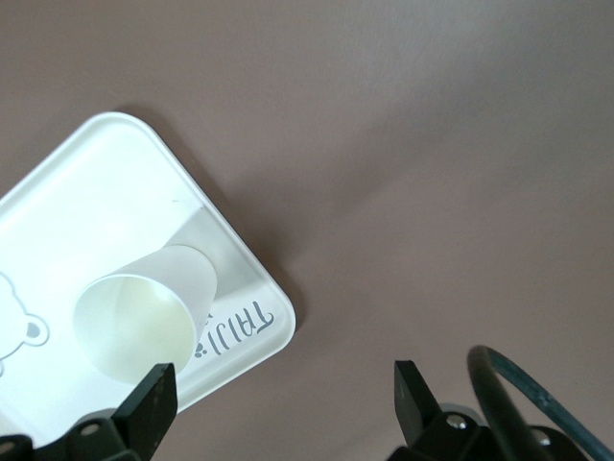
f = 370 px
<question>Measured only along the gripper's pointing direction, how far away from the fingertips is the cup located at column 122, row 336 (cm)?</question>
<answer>8.0 cm</answer>
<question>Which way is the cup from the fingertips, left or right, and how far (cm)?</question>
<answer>left by 11.2 cm</answer>
